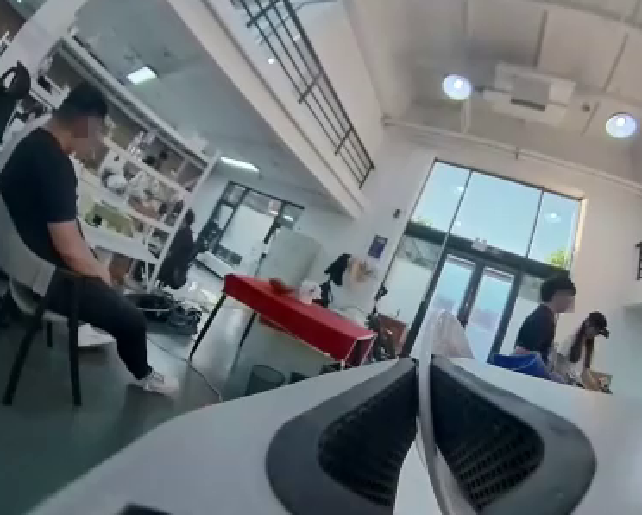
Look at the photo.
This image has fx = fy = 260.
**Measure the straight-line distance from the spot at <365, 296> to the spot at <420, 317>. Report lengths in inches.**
approximately 45.3 in

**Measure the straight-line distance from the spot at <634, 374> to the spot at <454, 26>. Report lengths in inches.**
approximately 301.5 in

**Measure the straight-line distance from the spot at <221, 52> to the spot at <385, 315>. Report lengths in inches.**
approximately 184.5 in

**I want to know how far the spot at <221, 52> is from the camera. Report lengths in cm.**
approximately 234.2 cm

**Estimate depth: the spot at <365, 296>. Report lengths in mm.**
approximately 4985 mm

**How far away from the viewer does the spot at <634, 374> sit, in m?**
approximately 2.341 m

